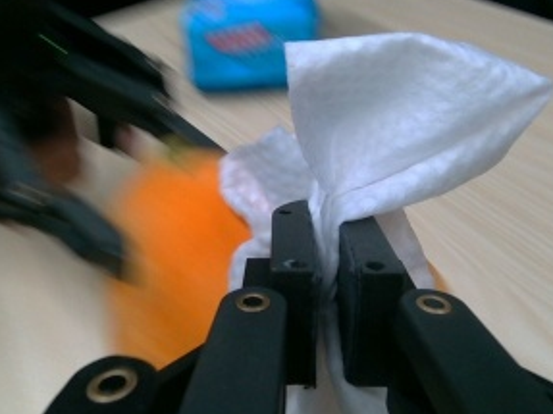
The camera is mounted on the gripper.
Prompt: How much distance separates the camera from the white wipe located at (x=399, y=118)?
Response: 9.2cm

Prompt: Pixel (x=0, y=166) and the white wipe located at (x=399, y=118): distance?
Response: 13.8cm

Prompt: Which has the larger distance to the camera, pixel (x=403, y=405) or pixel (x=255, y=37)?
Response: pixel (x=255, y=37)

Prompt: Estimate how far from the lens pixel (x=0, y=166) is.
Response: 14.8cm

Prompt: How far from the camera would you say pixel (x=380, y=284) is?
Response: 7.3cm

